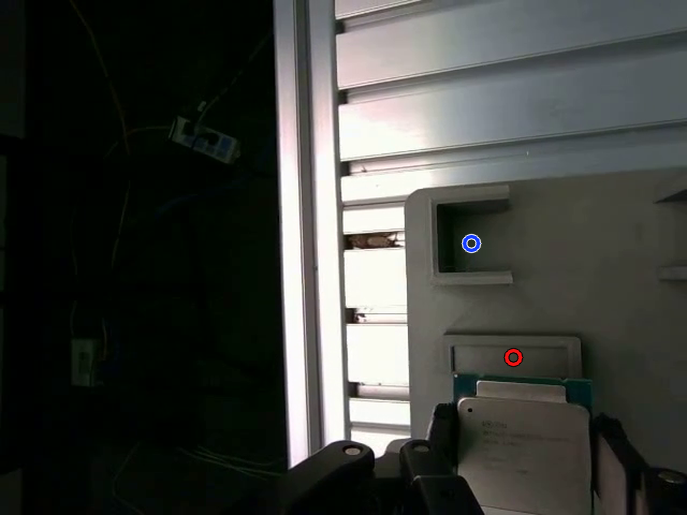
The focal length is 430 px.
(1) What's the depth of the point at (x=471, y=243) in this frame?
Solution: 197mm
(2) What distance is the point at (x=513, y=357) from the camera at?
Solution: 186mm
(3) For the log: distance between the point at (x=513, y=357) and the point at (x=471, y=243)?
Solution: 54mm
